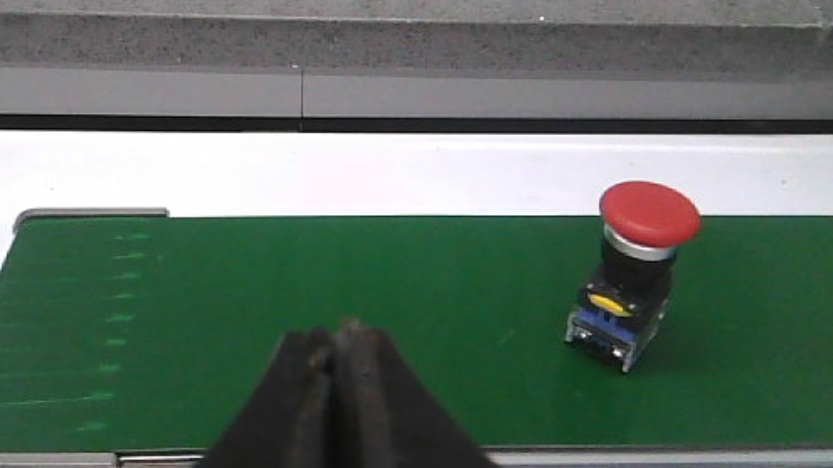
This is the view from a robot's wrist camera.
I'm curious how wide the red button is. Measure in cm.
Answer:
~3.8cm
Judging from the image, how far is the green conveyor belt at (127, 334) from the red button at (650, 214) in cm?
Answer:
~23.0cm
